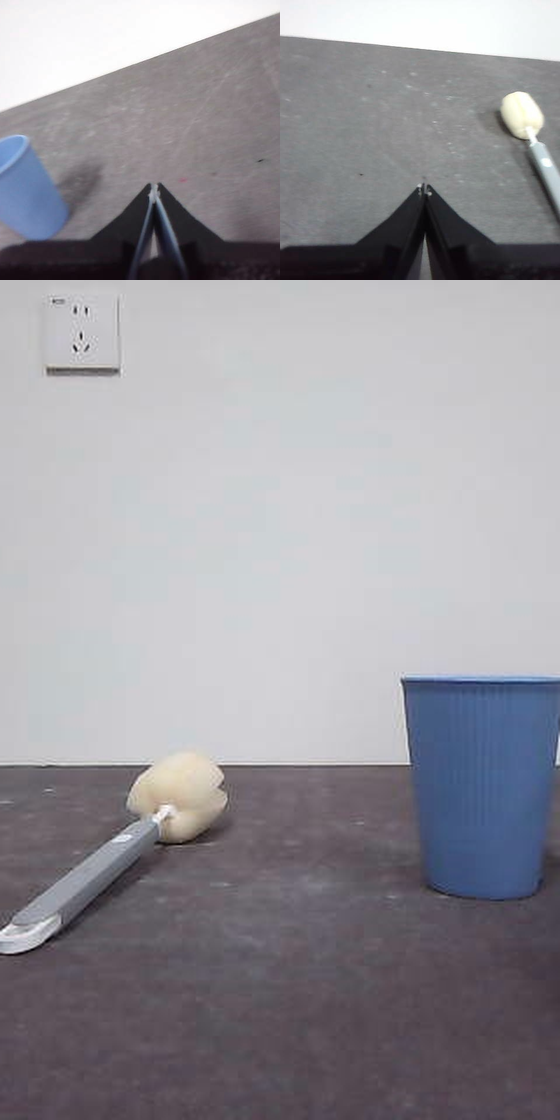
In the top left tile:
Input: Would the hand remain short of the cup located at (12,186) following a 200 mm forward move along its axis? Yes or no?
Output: No.
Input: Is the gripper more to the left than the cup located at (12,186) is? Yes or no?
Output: No.
